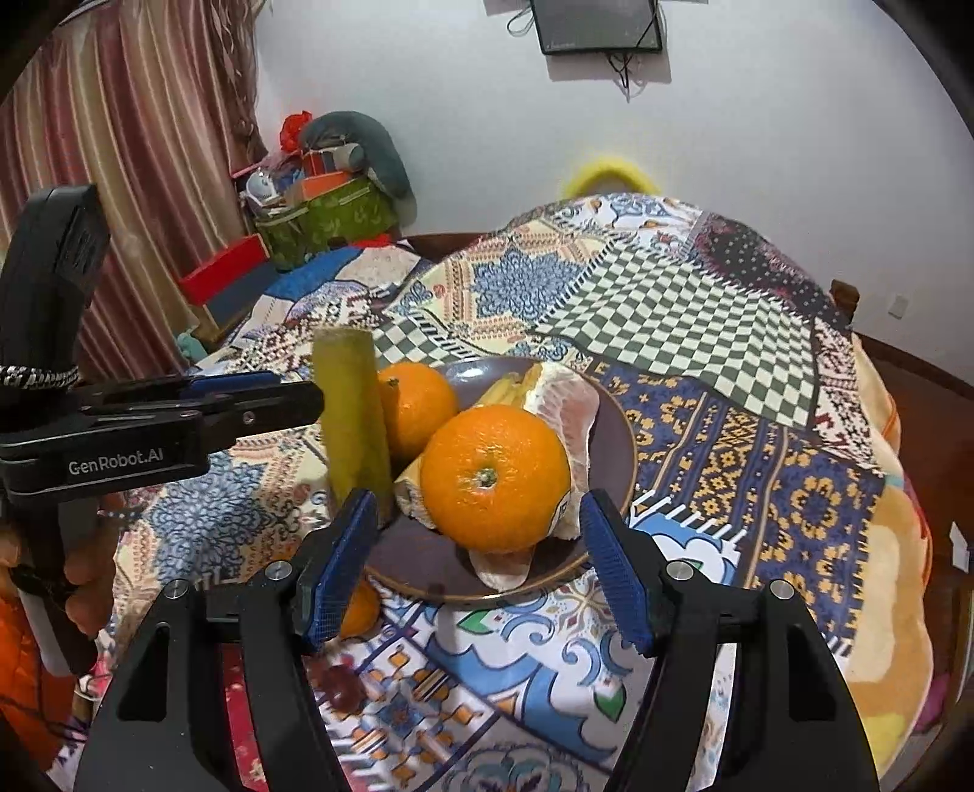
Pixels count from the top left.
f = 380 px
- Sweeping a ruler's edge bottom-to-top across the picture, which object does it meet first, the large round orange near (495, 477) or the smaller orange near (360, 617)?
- the smaller orange
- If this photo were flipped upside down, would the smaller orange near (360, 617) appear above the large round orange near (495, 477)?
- yes
